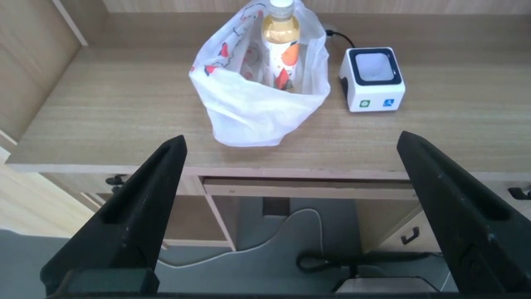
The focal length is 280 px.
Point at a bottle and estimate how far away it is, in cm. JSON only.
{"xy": [280, 30], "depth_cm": 44.2}
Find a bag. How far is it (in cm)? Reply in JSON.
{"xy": [257, 112], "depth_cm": 43.4}
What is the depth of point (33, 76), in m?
0.548
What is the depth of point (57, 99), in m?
0.555
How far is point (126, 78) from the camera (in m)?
0.586
